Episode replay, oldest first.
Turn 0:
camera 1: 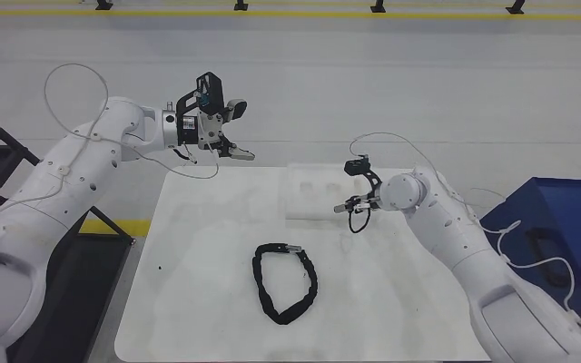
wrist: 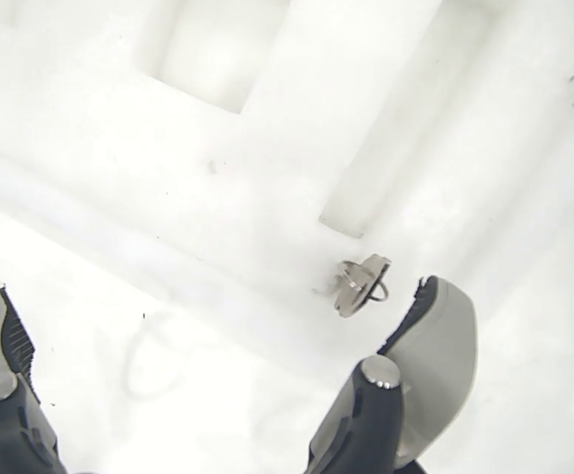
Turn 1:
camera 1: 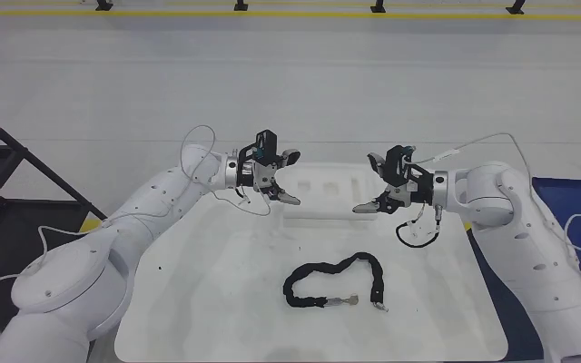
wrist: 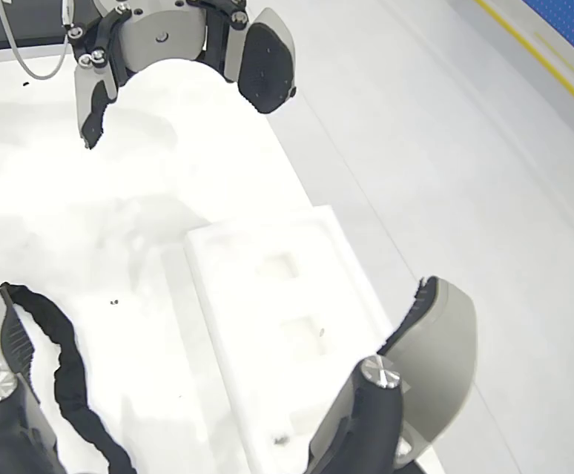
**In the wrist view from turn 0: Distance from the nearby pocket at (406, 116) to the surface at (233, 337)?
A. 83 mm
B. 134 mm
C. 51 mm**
B

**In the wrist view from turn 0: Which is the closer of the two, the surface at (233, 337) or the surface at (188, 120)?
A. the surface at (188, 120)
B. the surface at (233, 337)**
A

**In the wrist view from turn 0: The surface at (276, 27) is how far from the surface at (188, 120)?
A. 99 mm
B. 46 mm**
B

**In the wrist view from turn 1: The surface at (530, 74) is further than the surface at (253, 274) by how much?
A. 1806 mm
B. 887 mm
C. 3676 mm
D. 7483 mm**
A

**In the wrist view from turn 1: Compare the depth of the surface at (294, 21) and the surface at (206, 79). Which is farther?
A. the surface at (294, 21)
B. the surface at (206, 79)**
A

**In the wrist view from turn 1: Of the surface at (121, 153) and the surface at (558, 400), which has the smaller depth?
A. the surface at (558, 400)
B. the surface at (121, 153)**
B

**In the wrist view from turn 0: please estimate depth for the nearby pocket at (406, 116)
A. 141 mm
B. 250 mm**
A

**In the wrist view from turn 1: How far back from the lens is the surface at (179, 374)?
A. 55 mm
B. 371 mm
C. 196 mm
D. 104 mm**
B

